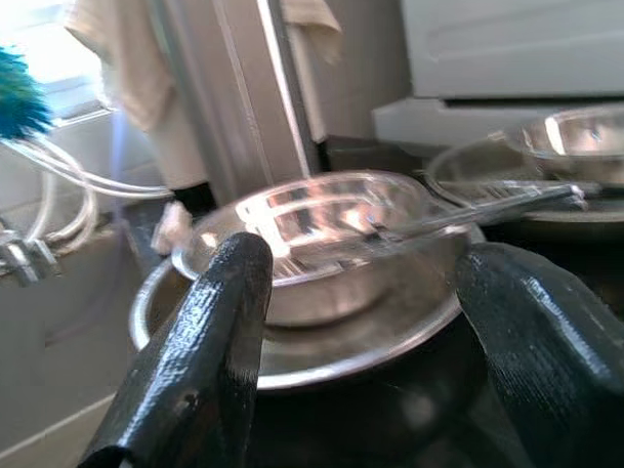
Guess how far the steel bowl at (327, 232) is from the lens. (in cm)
Roughly 24.8 cm from the viewpoint.
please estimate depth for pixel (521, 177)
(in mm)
I'd say 310 mm.
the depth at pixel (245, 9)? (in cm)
32.8 cm, roughly.
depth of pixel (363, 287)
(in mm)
Roughly 183 mm from the viewpoint.
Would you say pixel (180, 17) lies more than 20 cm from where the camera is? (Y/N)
Y
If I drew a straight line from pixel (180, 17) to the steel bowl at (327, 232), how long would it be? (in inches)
I'd say 8.7 in.
